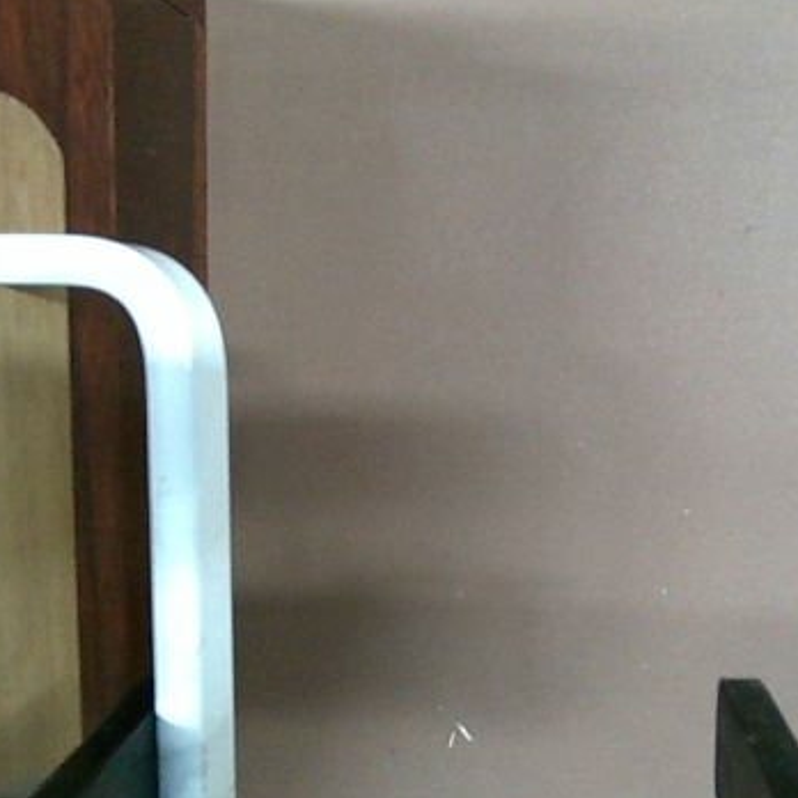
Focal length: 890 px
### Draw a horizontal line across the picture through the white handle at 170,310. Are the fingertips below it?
Yes.

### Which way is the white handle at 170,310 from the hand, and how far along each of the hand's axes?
3.6 centimeters left, then 7.7 centimeters up, then 3.7 centimeters back.

